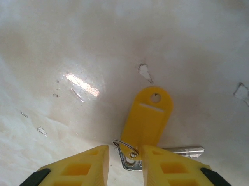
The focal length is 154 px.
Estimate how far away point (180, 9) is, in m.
0.070
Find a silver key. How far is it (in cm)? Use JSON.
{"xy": [183, 150], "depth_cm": 9.5}
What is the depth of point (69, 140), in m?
0.105
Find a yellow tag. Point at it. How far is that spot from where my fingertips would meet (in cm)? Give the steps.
Where the fingertips would meet: at (125, 152), depth ~ 9.3 cm
Yellow tag: at (147, 116), depth ~ 8.8 cm
Forward = object depth - fingertip depth = 8.8 - 9.3 = -0.5 cm
Right of the fingertips ~ 1.3 cm
Down from the fingertips ~ -2.3 cm
Straight-line distance = sqrt(forward**2 + right**2 + down**2) = sqrt((-0.5)**2 + 1.3**2 + (-2.3)**2) = 2.7 cm
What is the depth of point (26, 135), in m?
0.109
